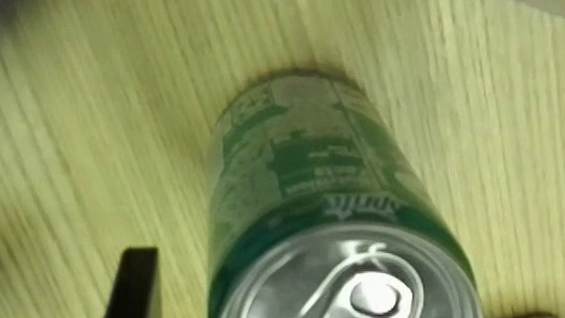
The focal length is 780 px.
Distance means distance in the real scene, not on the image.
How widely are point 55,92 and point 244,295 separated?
11.7 cm

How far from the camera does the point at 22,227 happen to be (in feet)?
0.838

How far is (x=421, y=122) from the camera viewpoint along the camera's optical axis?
0.832ft

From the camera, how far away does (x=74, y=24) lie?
230 mm

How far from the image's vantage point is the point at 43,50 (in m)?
0.232

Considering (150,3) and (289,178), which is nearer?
(289,178)

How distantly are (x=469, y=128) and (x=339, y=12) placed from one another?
58mm

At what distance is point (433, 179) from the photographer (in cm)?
26.3

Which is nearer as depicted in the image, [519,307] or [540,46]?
[540,46]

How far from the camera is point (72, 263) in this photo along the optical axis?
0.263 m

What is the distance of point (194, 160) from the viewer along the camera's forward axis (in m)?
0.252

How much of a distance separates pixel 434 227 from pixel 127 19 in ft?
0.397

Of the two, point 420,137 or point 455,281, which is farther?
point 420,137

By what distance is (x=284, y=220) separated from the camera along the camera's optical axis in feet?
0.505

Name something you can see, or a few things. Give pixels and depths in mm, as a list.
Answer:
- upright green Sprite can [317, 174]: 166 mm

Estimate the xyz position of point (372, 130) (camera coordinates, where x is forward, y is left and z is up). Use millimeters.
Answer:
(198, -22, 7)

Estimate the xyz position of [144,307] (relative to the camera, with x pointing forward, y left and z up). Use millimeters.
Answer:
(130, 24, -25)

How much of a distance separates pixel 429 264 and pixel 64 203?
0.143 m
